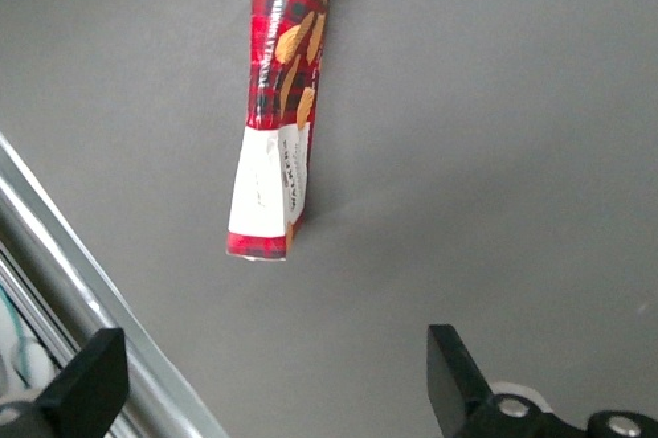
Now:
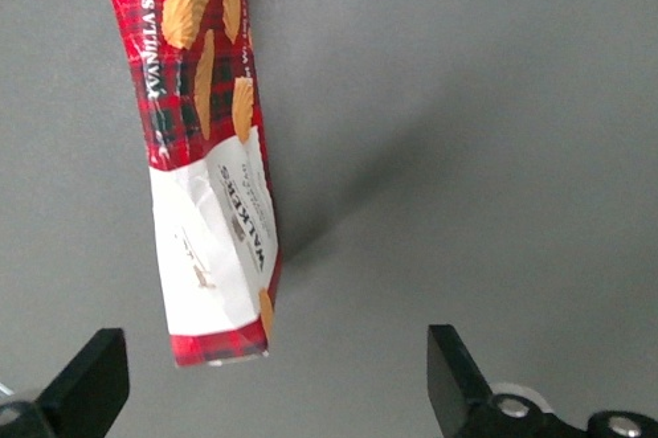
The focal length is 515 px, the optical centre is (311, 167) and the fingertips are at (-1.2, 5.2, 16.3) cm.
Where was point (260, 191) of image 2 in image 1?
[301, 164]
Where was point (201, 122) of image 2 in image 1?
[281, 108]
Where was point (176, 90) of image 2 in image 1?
[274, 86]
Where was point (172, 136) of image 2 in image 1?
[265, 111]
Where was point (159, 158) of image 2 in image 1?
[255, 121]
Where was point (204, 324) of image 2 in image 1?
[251, 229]
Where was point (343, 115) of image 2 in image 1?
[369, 129]
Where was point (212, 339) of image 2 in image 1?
[253, 240]
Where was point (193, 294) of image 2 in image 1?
[252, 206]
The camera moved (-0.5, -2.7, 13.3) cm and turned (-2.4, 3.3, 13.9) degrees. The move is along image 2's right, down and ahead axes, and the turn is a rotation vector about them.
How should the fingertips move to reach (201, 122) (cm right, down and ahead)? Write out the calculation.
Same point in image 1: (281, 108)
Lens distortion: small
Without the rotation = (281, 108) rotated by (2.4, -3.3, -13.9) degrees = (235, 98)
Disparity in x = 235 - 201 = 34 px
Pixels from centre = 235 - 311 = -76 px
Depth = (focal length × move right - pixels from centre × move ahead) / disparity = (515 × (-0.5) - (-76) × 13.3) / 34 = (-257.5 - (-1010.8)) / 34 = 753.3 / 34 = 22.2 cm
Right of the camera = (x - centre x) × depth / focal length = (201 - 311) × 22.2 / 515 = -4.7 cm
Down from the camera = (y - centre y) × depth / focal length = (122 - 167) × 22.2 / 515 = -1.9 cm
Offset = (right, down, depth) - fingertips = (-4.7, -1.9, 22.2) - (-1.2, 5.2, 16.3) = (-3.5, -7.1, 5.9) cm
Between the fingers? no
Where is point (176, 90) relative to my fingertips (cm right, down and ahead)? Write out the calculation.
Same point in image 1: (274, 86)
Lens distortion: small
Without the rotation = (274, 86) rotated by (2.4, -3.3, -13.9) degrees = (223, 78)
Disparity in x = 223 - 176 = 47 px
Pixels from centre = 223 - 311 = -88 px
Depth = (focal length × move right - pixels from centre × move ahead) / disparity = (515 × (-0.5) - (-88) × 13.3) / 47 = (-257.5 - (-1170.4)) / 47 = 912.9 / 47 = 19.4 cm
Right of the camera = (x - centre x) × depth / focal length = (176 - 311) × 19.4 / 515 = -5.1 cm
Down from the camera = (y - centre y) × depth / focal length = (90 - 167) × 19.4 / 515 = -2.9 cm
Offset = (right, down, depth) - fingertips = (-5.1, -2.9, 19.4) - (-1.2, 5.2, 16.3) = (-3.9, -8.1, 3.1) cm
Between the fingers? no
